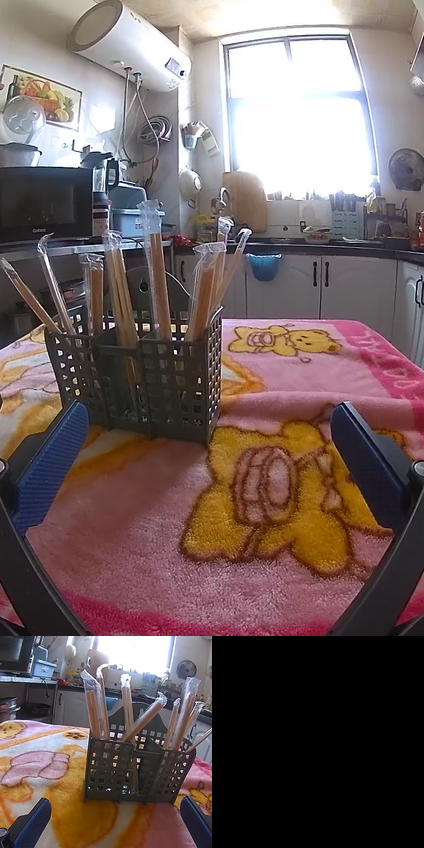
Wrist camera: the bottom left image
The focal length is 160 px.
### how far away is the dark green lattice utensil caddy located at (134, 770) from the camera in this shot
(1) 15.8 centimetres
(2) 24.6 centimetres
(2) 24.6 centimetres

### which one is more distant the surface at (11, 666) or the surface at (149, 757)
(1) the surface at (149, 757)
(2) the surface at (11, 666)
(2) the surface at (11, 666)

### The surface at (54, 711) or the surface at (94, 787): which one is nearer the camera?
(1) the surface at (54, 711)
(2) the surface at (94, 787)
(2) the surface at (94, 787)

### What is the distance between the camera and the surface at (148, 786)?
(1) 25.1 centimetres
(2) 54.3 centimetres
(1) 25.1 centimetres

